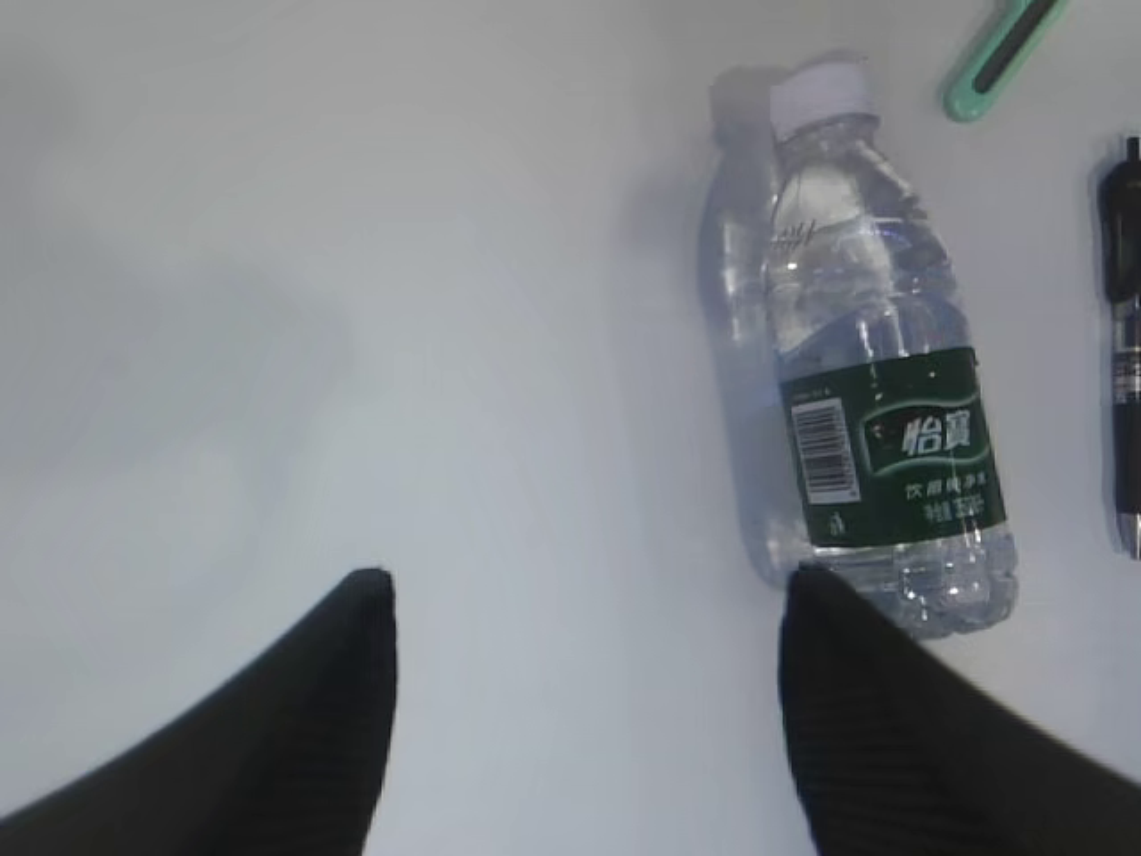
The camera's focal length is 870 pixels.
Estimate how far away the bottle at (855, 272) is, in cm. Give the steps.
Actual span ≈ 17.8 cm
Edges: (812, 67), (932, 638)
Apparent span = sqrt((932 - 812)^2 + (638 - 67)^2) = 583 px
Distance = focal length * actual span / apparent span = 870 * 17.8 / 583 = 26.6 cm
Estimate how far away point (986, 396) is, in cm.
31.5
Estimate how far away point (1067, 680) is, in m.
0.310
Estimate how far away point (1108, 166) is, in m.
0.319
